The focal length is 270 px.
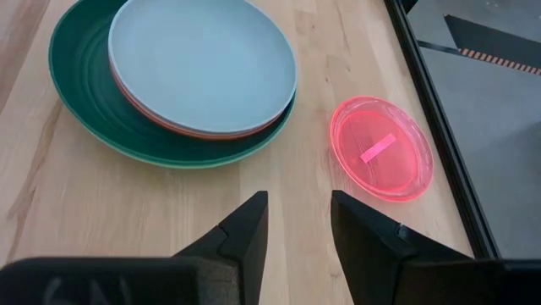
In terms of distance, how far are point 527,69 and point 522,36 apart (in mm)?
480

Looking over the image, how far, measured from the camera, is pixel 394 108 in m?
0.404

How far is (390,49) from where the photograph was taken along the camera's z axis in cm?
47.7

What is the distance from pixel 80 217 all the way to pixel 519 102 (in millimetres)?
2918

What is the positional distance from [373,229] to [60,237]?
0.863 ft

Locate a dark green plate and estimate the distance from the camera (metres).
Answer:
(80, 110), 0.238 metres

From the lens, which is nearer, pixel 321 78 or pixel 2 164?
pixel 2 164

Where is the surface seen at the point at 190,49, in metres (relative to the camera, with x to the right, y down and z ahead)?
(-0.088, -0.115, 0.298)

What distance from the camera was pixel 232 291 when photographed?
5.2cm

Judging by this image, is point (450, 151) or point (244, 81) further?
point (450, 151)

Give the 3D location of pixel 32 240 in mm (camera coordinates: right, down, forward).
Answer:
(-196, 70, 223)

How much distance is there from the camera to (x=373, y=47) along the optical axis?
1.531 ft

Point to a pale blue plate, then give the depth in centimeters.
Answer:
[203,63], 29.8 centimeters

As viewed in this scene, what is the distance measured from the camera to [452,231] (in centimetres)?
34.6

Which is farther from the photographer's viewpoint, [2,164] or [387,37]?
[387,37]

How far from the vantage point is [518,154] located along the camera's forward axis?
1888mm

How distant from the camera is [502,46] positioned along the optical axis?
2.463 meters

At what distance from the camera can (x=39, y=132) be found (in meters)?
0.259

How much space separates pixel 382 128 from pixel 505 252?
5.552ft
